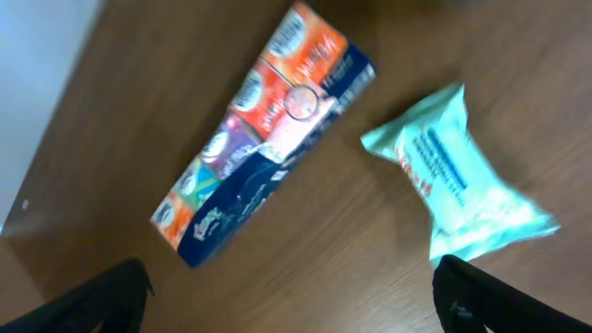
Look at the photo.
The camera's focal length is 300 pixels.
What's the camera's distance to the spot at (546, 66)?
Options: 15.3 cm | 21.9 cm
21.9 cm
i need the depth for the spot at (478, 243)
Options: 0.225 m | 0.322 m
0.225 m
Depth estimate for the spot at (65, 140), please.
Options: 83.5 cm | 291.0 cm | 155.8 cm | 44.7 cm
44.7 cm
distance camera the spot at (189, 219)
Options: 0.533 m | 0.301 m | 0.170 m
0.301 m
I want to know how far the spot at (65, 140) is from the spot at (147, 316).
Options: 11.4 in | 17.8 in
11.4 in
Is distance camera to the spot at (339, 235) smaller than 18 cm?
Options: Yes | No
No
